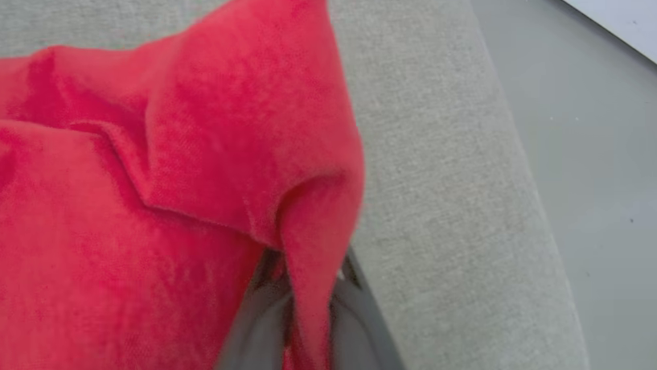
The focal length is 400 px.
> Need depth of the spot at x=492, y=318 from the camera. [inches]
6.7
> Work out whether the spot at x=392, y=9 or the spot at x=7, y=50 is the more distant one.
spot at x=392, y=9
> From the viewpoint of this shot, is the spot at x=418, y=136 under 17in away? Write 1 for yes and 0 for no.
1
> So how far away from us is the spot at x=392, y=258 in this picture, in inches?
6.6
